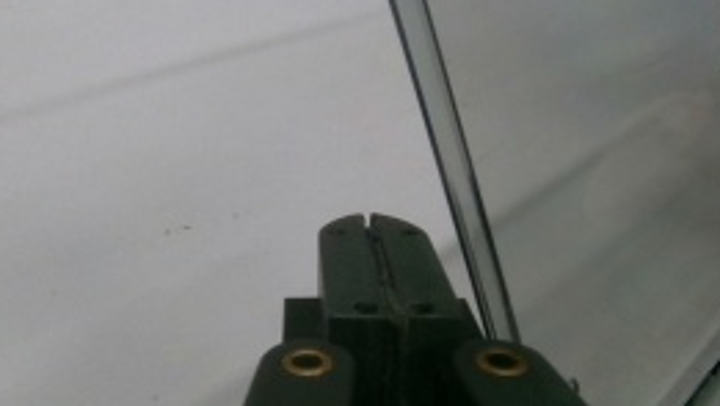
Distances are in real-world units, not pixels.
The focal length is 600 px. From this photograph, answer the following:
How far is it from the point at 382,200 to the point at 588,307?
70 millimetres

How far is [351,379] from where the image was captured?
67mm

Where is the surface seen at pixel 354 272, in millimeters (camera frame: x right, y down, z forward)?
(-1, 10, 89)

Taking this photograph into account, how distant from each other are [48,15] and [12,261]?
127 mm

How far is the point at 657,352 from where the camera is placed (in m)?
0.177

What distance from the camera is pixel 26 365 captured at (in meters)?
0.129

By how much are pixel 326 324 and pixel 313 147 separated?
13.4 cm

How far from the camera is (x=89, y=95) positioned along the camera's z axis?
7.95 inches

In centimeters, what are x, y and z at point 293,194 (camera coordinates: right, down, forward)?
(-2.1, -0.2, 18.9)

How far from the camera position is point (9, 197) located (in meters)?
0.162

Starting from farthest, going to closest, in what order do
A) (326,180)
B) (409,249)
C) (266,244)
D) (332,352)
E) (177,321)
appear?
(326,180)
(266,244)
(177,321)
(409,249)
(332,352)

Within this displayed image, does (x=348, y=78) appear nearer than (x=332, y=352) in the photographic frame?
No

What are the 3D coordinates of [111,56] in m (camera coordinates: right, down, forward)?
(-0.094, -0.055, 0.220)

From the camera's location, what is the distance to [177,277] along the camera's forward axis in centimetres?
15.6

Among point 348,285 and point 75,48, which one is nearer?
point 348,285

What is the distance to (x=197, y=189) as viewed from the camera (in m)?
0.181

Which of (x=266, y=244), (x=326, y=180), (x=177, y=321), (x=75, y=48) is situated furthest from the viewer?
(x=75, y=48)

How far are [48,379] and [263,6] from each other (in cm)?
19.5

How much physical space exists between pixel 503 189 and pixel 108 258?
130 millimetres

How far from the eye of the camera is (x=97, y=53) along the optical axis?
220 millimetres

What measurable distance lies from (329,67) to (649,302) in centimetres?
14.5

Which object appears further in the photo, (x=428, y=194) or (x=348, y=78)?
(x=348, y=78)

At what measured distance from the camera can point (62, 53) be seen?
0.215m
